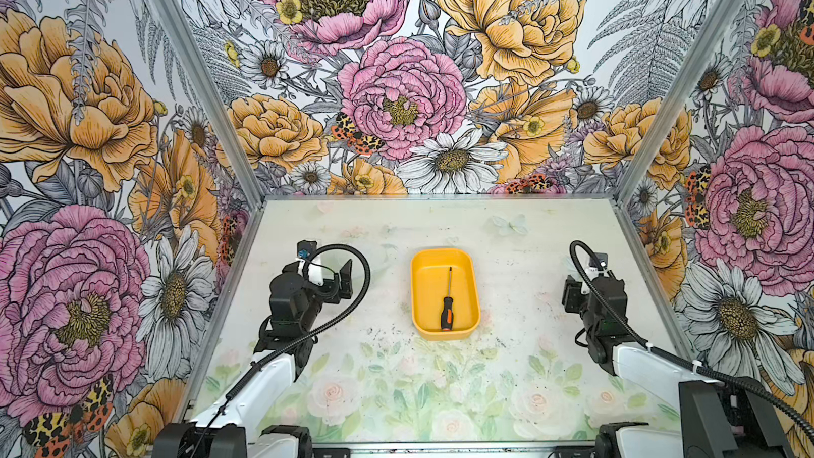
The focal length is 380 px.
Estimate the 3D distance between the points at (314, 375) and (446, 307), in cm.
35.3
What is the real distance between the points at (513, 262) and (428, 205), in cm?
32.6
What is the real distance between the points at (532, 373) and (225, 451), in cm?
66.0
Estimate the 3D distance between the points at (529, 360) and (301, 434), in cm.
51.8
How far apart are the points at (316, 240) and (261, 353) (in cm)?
22.8
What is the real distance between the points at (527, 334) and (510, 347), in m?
0.056
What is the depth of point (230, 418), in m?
0.457
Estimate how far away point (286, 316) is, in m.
0.647
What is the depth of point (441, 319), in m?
0.950
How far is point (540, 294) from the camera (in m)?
1.013
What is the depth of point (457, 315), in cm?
96.1
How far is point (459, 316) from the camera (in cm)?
96.0
